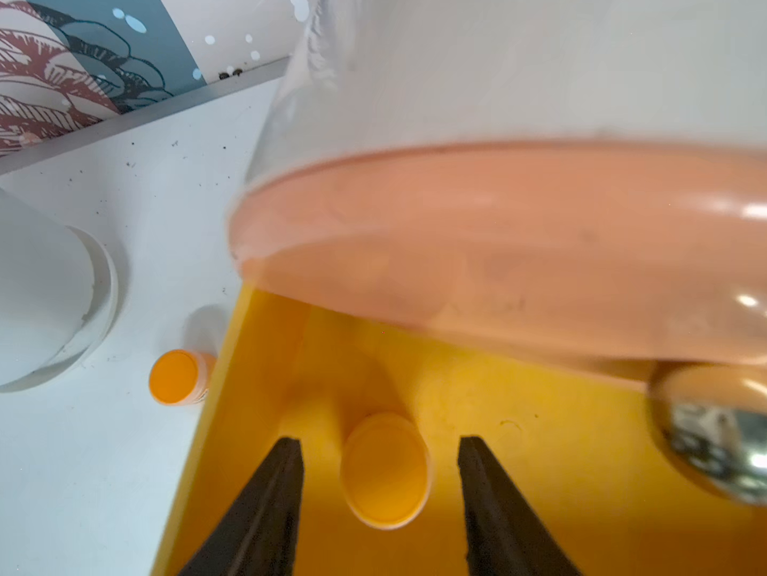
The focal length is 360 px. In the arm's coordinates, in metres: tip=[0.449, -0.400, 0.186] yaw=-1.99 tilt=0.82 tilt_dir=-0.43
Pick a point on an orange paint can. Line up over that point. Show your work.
Orange paint can: pixel (384, 470)
Where the gripper would land: (379, 411)
Error right in the image ≈ 0.002 m
Error up in the image ≈ -0.011 m
Image right, in the arm's axes = (cos(yaw), sin(yaw)) = (cos(-1.99), sin(-1.99)) = (-0.407, -0.913)
Image up, in the arm's axes = (-sin(yaw), cos(yaw)) = (0.913, -0.407)
Move = error right × image right + error up × image up = 0.002 × (-0.407, -0.913) + (-0.011) × (0.913, -0.407) = (-0.011, 0.003) m
Target = tip + move = (0.449, -0.400) + (-0.011, 0.003) = (0.438, -0.397) m
Distance to move = √((-0.011)² + 0.003²) = 0.011 m
Lined up to begin with (within 0.02 m)? 0.011 < 0.02, so yes
